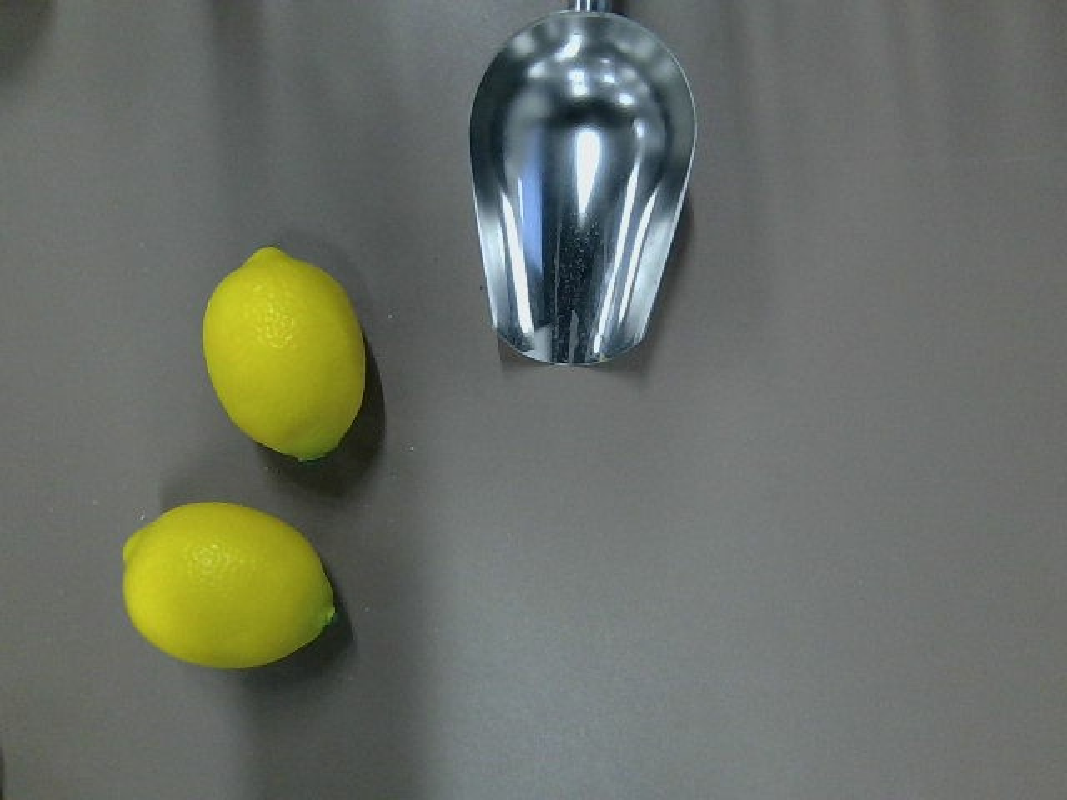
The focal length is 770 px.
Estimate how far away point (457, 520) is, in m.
0.374
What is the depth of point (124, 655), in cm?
37.8
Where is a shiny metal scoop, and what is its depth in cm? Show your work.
Position in the image: (584, 117)
Edges: (474, 181), (686, 181)
Size in the image = 686 − 474 = 212 px
Real size ≈ 9.4 cm
Depth = focal length × real size / size in the image = 770 × 9.4 / 212 = 34.1 cm
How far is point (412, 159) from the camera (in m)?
0.374
